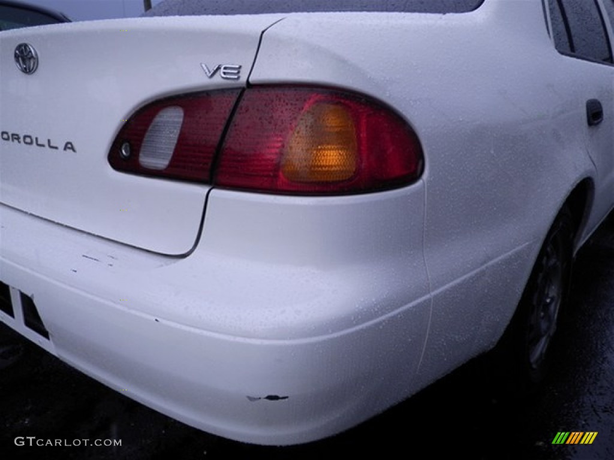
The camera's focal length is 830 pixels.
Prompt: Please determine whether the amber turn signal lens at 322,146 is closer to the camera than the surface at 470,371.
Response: yes

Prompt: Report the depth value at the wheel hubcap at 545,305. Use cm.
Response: about 210.5 cm

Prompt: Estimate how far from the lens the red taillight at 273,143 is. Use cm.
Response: about 139.6 cm

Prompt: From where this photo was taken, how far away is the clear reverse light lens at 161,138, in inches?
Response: about 58.0 in

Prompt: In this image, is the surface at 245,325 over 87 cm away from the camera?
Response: yes

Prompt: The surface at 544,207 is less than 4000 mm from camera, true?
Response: yes

